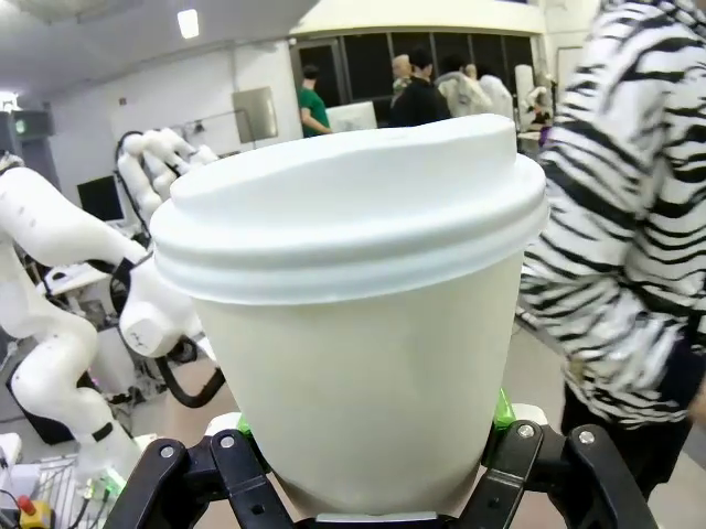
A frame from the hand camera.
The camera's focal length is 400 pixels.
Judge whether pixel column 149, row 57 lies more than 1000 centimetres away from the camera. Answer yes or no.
No

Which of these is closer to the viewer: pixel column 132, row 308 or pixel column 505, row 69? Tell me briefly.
I'd say pixel column 132, row 308.

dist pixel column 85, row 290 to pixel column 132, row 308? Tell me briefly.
I get 201 centimetres.

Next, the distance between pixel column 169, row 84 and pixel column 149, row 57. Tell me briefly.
roughly 56 centimetres

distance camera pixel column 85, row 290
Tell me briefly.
Approximately 205 centimetres.

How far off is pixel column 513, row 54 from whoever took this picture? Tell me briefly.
It's 636 centimetres away.

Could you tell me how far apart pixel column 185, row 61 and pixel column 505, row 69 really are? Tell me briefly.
It's about 553 centimetres.

